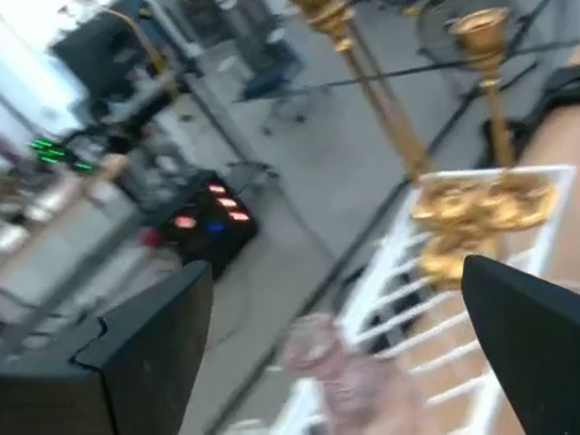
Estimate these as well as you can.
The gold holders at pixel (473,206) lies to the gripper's right.
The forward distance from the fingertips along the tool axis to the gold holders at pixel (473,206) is 24.8 cm.
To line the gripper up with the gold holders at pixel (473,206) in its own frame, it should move 14.0 cm to the right and 7.8 cm down.
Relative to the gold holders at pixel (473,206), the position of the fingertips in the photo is lower.
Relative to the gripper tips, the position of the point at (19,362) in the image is lower.
